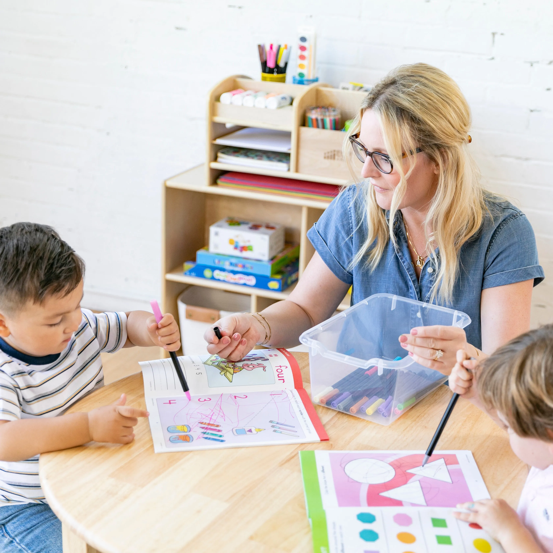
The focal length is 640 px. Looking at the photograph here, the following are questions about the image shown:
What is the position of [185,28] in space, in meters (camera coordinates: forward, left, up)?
(2.55, 0.36, 0.99)

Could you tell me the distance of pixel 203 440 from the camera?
1017 millimetres

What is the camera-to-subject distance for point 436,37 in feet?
7.38

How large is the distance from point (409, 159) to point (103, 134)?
6.13ft

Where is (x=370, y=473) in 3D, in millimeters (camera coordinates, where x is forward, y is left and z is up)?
(943, -138, -291)

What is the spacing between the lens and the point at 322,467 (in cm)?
96

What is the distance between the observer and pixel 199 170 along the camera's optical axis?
2.55 m

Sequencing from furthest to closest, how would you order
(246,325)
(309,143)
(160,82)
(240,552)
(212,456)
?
(160,82)
(309,143)
(246,325)
(212,456)
(240,552)

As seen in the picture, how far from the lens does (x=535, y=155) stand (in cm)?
224

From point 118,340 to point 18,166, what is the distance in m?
1.99

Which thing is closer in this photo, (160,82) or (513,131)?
(513,131)

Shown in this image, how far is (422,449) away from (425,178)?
61 centimetres

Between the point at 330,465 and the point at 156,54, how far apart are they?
2134 millimetres

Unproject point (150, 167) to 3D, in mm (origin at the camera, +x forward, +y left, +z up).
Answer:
(2812, 555, 479)

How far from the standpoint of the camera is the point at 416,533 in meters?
0.82

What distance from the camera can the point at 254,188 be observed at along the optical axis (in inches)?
91.7

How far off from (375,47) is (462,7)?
1.06 ft

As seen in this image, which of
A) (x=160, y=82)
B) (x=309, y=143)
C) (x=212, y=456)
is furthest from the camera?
(x=160, y=82)

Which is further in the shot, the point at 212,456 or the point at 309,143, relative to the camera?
the point at 309,143

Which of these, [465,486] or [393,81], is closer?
[465,486]

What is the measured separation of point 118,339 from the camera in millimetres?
1365

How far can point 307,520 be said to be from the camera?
0.85 m

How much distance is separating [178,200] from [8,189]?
3.54 ft
